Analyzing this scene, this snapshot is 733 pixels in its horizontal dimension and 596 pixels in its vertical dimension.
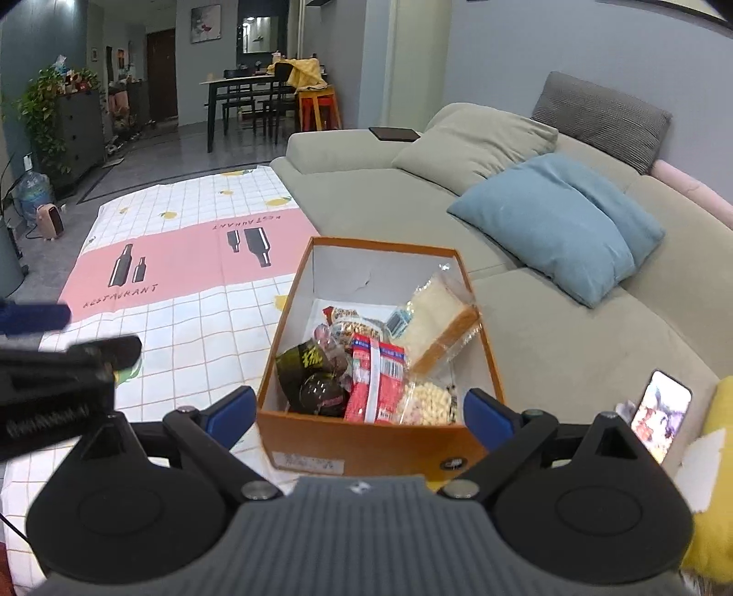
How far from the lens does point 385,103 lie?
2.38 meters

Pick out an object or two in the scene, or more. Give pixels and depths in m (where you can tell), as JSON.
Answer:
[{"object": "patterned cloth", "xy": [193, 257], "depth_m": 0.625}, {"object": "beige sofa", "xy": [390, 193], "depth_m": 0.913}, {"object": "blue cushion", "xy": [564, 220], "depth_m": 0.590}, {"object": "orange box", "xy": [367, 445], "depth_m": 0.271}, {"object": "small pink heater", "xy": [51, 220]}, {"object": "lit phone", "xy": [660, 413]}]

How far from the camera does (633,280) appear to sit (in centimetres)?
63.9

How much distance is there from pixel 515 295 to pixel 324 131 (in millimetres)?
1045

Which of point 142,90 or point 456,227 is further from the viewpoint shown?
point 142,90

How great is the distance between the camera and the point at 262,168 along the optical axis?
1.08 m

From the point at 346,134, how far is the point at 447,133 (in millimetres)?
423

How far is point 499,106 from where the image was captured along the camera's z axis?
3.960 feet

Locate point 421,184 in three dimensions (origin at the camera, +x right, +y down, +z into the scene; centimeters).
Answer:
(17.3, -37.4, 96.8)

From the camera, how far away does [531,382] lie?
41.3 cm

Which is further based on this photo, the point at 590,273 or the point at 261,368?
the point at 590,273

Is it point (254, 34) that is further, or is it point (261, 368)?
point (254, 34)

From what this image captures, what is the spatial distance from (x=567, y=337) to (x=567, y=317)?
55 millimetres

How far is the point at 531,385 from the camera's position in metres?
0.41

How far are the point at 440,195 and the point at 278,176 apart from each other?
1.717ft

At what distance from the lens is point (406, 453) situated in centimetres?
28.0

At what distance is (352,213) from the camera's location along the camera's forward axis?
81.0 centimetres

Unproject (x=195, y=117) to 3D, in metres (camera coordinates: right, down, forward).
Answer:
(-2.462, -2.821, 3.999)
